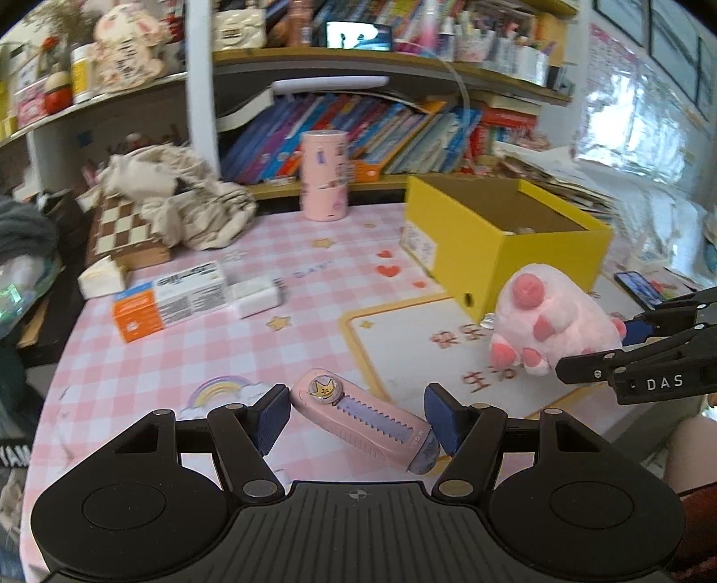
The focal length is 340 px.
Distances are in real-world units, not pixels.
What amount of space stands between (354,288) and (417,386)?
171 millimetres

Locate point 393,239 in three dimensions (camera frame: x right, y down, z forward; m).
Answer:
(0.055, -0.118, 0.551)

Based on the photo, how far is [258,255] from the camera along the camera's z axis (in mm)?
491

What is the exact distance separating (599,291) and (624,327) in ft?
1.155

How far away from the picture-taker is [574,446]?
74 mm

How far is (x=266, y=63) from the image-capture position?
1.758ft

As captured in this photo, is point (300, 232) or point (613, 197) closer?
point (300, 232)

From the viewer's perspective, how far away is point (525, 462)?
0.238 m

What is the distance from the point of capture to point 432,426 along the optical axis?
0.433 ft

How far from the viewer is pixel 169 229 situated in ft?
1.396

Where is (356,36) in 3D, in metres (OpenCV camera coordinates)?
(-0.008, -0.553, 0.509)

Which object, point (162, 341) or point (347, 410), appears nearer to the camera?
point (347, 410)

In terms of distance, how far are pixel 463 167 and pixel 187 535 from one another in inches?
36.41

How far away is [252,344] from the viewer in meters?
0.339

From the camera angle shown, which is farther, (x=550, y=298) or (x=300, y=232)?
(x=300, y=232)

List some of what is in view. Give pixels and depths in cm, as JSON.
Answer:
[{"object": "pink utility knife", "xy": [365, 424], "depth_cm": 13.4}, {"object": "chessboard", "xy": [123, 233], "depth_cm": 42.7}, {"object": "pink checked tablecloth", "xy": [188, 359], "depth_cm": 31.6}, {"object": "white charger", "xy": [256, 296], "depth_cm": 36.8}, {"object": "pink cylindrical canister", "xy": [324, 176], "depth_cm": 54.7}, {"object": "orange-and-white carton", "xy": [170, 296], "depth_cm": 33.7}]

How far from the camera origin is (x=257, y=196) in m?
0.615

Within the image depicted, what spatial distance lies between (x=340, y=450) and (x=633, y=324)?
24.8 cm
